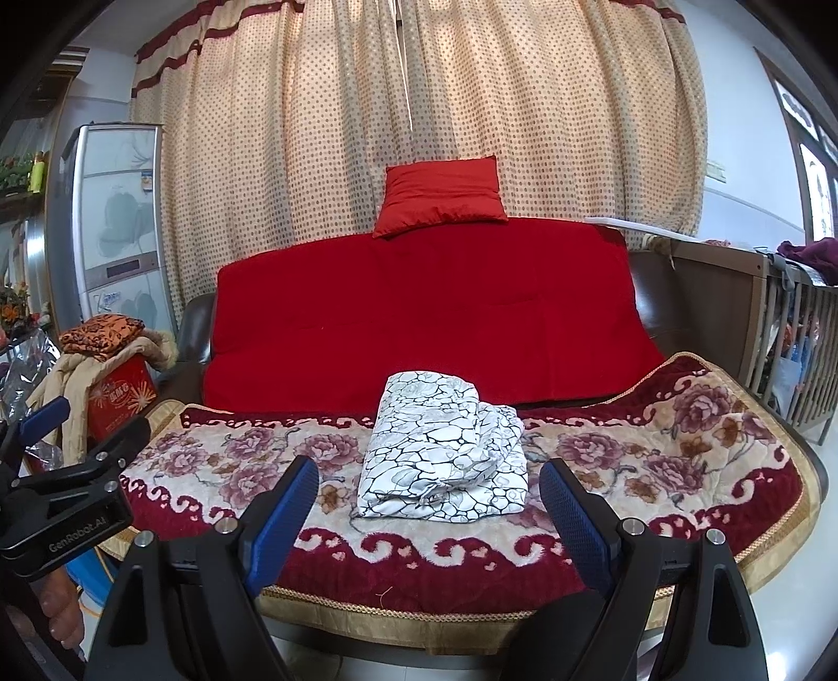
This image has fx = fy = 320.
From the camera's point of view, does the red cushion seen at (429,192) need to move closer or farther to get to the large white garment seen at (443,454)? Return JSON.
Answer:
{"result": "closer"}
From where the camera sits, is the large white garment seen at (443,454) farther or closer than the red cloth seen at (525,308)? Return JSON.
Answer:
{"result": "closer"}
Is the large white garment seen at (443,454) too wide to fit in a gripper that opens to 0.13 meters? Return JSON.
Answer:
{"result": true}
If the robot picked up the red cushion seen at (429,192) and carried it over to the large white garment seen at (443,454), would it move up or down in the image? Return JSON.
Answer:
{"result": "down"}
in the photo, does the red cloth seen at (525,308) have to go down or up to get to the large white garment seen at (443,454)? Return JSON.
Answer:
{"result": "down"}
